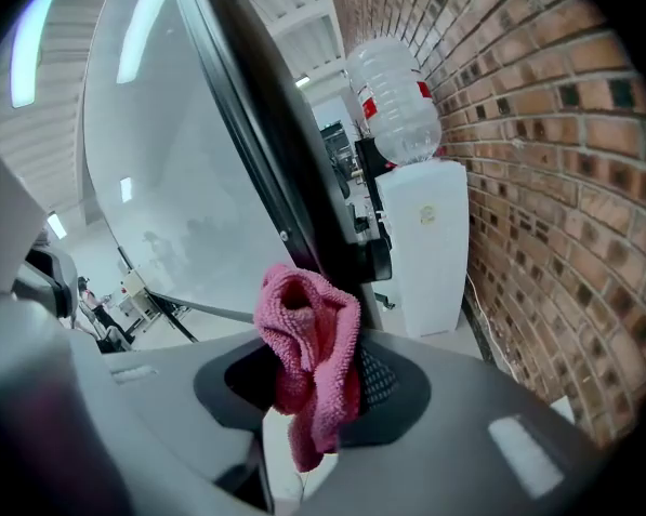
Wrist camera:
Which of these two is further from the camera: the point at 311,357, the point at 461,181?
point at 461,181

Depth ordering question: the point at 449,306 in front of the point at 390,139 relative to the camera? (yes/no)
No.

Need depth of the point at 366,109 from the camera. Use cm. Just the number.
46.3

Kindly provide the distance between the point at 390,139 and the point at 461,181. Use cm. Just the number.
28.7

Please report the distance between the lens and the point at 423,235. Use cm. Just the number.
56.5

Check: the point at 368,107 nearer than 20 centimetres to camera? (yes/no)
No.

